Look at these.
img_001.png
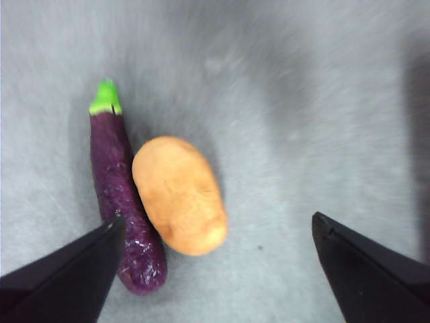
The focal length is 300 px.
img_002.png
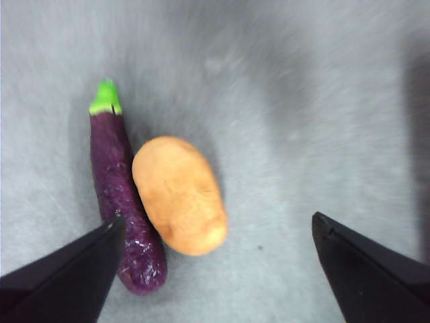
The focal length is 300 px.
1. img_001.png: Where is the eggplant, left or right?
left
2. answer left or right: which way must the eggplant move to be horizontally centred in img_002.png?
right
